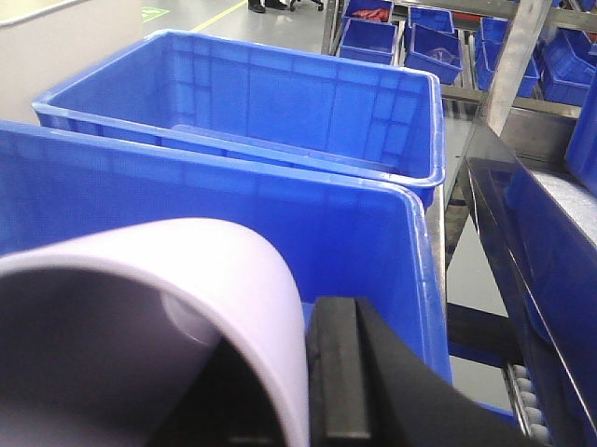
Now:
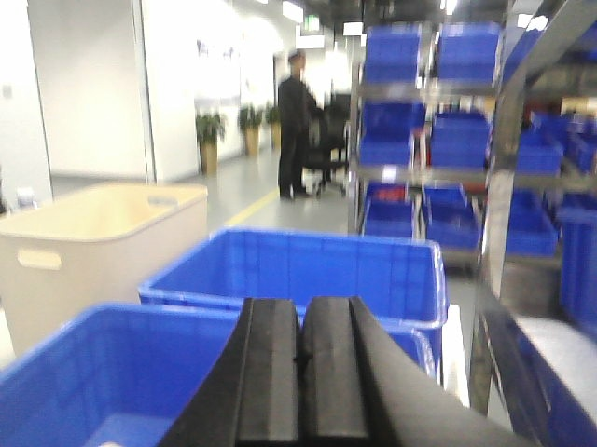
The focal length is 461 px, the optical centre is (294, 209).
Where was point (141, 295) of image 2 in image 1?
[38, 112]
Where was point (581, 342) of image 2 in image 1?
[580, 203]
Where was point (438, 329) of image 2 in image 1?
[434, 186]
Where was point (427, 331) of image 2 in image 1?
[420, 188]
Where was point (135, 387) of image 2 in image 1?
[41, 228]
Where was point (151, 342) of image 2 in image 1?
[53, 176]
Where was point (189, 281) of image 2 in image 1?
[115, 97]
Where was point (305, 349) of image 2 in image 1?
on the gripper
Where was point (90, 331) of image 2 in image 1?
out of view
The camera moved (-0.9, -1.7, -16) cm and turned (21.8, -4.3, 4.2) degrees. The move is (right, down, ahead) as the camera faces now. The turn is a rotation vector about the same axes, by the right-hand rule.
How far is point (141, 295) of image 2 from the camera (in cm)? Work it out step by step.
Same point in image 1: (38, 112)
Lens distortion: small
With the camera's turn undone = (38, 112) rotated by (-21.8, 4.3, -4.2) degrees = (82, 307)
Shift in x = 82 - 141 = -59 px
Pixels from centre = 82 - 294 = -212 px
Depth = (focal length · move right - pixels from centre · move ahead) / shift = (461 · (-0.9) - (-212) · (-16)) / (-59) = (-414.9 - 3392) / (-59) = -3806.9 / (-59) = 64.5 cm
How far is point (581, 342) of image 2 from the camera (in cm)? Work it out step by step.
Same point in image 1: (580, 203)
Lens distortion: small
With the camera's turn undone = (580, 203) rotated by (-21.8, 4.3, -4.2) degrees = (657, 365)
Shift in x = 657 - 581 = 76 px
Pixels from centre = 657 - 294 = 363 px
Depth = (focal length · move right - pixels from centre · move ahead) / shift = (461 · (-0.9) - 363 · (-16)) / 76 = (-414.9 - (-5808)) / 76 = 5393.1 / 76 = 71.0 cm
